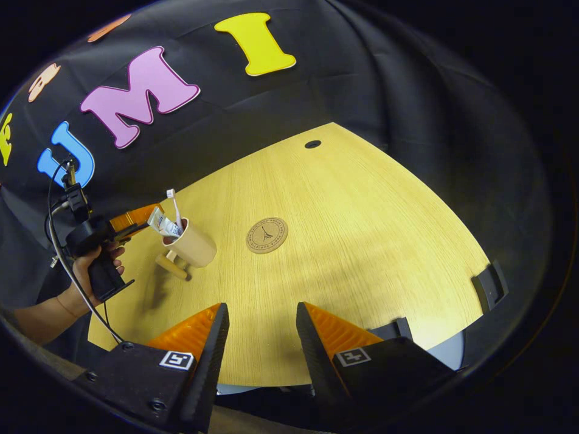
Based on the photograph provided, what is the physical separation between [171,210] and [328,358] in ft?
2.425

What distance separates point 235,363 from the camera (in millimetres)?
190

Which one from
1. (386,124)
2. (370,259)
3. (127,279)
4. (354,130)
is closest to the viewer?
(370,259)

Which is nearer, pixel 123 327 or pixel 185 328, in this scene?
pixel 185 328

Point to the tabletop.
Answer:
[348,253]

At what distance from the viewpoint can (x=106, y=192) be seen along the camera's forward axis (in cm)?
56.5

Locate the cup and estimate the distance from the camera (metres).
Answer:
[191, 245], 0.323 metres

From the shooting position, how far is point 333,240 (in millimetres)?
301

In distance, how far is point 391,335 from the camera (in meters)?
0.151

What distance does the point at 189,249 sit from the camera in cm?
32.0

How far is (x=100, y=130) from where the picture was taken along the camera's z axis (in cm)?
36.6

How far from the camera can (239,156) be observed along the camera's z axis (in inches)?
26.93

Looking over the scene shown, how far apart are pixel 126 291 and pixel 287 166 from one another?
63.8cm

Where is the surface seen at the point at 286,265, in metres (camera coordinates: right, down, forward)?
(-0.003, 0.087, 0.298)

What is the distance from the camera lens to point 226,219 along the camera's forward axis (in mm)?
452

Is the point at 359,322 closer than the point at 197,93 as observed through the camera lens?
Yes

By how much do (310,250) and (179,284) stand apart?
0.939 ft

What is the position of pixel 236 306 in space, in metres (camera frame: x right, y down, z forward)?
(-0.078, 0.160, 0.268)

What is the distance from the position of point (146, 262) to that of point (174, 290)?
0.221 m
